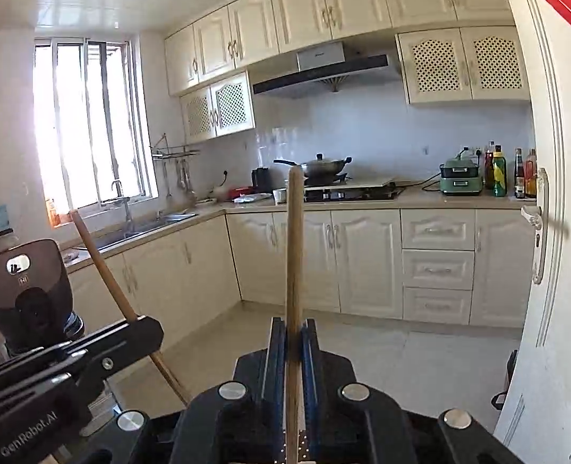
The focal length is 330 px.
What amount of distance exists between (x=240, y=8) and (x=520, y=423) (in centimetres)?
247.0

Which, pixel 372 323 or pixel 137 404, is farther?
pixel 372 323

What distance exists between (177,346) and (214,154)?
1.608 meters

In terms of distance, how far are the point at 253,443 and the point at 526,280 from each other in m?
1.682

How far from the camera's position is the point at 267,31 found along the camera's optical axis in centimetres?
177.4

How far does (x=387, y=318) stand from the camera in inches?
68.48

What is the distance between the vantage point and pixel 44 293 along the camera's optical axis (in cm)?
64.9

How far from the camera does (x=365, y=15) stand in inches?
57.49

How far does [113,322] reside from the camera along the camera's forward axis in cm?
139.6

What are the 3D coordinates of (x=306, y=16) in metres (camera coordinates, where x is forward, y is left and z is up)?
(1.625, -0.116, 1.270)

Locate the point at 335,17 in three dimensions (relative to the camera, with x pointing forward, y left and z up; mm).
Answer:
(1544, -276, 1206)

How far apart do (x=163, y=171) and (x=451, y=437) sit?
2.507 meters

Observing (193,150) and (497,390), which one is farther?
(193,150)

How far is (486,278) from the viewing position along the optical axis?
1.377m

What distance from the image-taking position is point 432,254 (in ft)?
4.934

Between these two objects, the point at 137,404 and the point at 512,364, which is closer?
the point at 512,364

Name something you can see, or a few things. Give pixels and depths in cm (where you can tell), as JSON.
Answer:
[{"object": "paler chopstick", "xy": [293, 261]}, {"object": "black appliance", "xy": [26, 293], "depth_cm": 60.8}]

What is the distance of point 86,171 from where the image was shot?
1.864m
